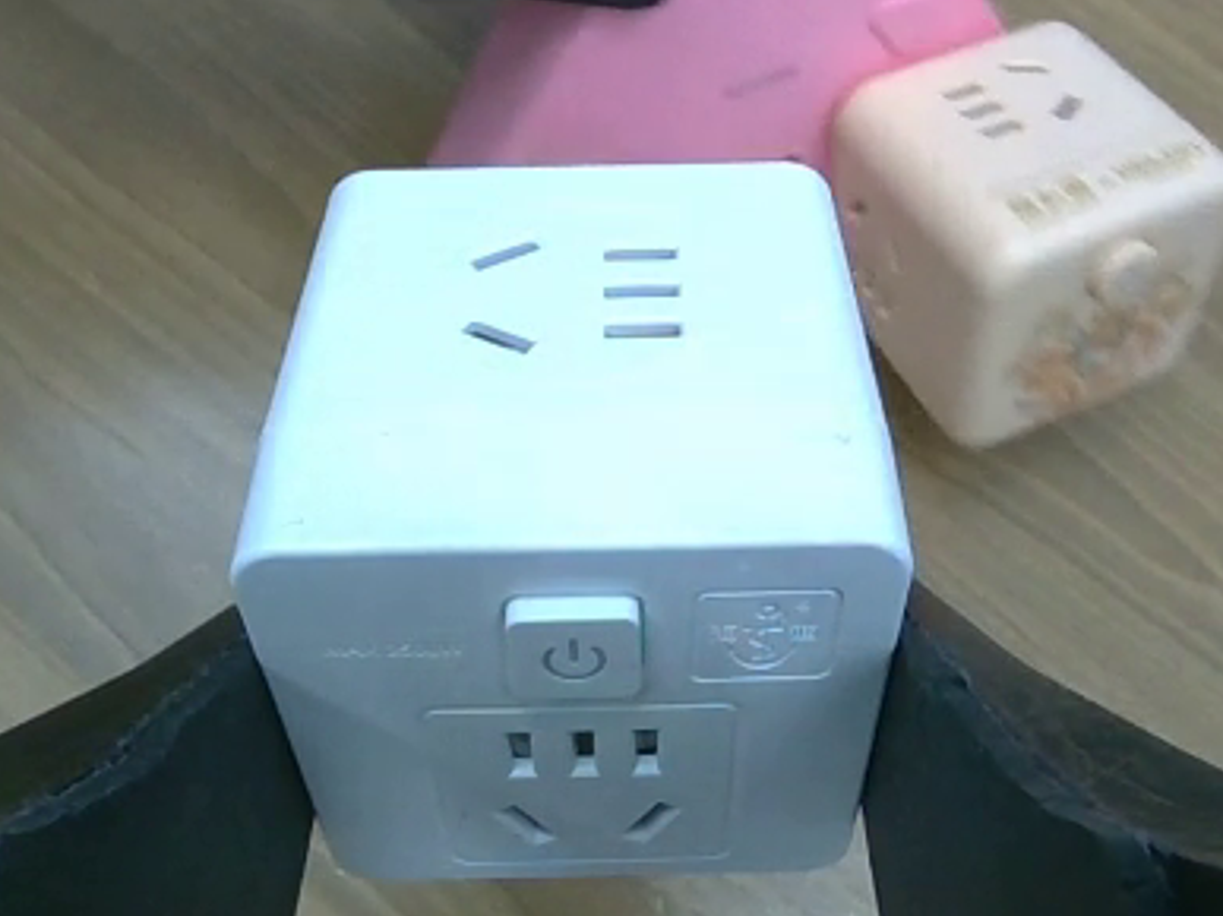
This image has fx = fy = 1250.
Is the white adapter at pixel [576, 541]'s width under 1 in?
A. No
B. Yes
A. No
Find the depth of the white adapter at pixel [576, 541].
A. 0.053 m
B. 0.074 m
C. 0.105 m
C. 0.105 m
